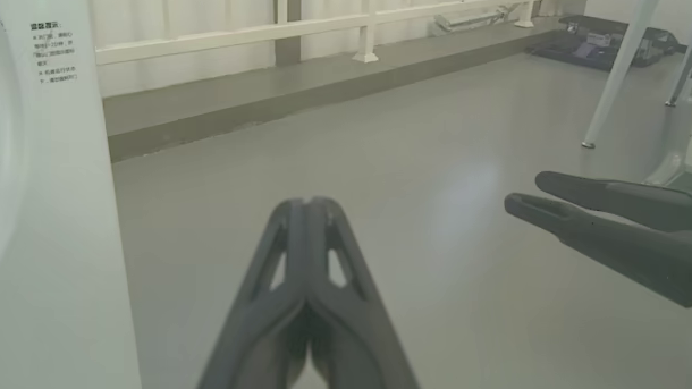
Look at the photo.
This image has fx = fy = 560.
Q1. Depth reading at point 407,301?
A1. around 0.899 metres

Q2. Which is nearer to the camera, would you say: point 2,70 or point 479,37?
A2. point 2,70

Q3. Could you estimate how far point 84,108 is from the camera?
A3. around 0.418 metres

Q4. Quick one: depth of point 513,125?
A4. around 1.502 metres

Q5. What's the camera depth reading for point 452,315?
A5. around 0.873 metres

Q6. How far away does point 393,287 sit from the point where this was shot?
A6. around 0.920 metres

